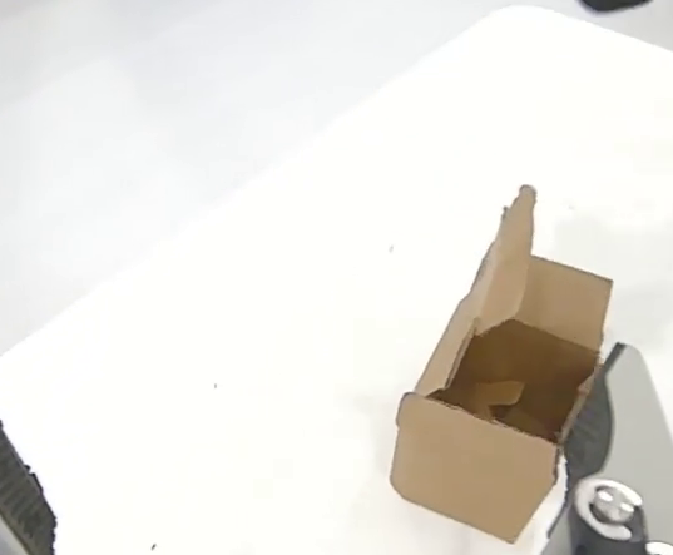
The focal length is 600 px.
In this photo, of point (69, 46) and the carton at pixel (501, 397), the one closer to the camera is the carton at pixel (501, 397).
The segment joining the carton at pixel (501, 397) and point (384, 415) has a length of 75 millimeters.
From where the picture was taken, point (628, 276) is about 458 millimeters away.
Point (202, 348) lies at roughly 416 millimeters from the camera.
